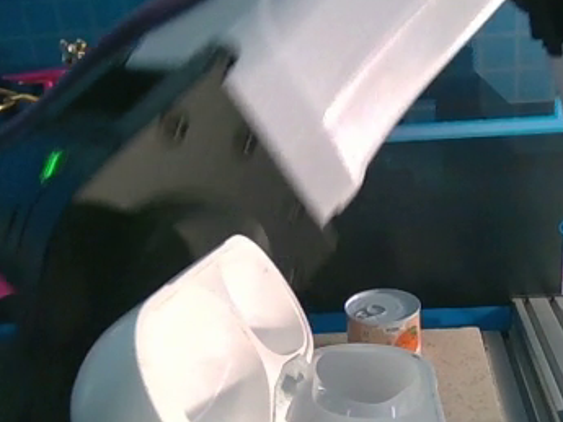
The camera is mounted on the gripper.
**Find the can. Give the pixel, then the depth in m.**
382,320, 0.599 m

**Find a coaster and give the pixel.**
no coaster in this image

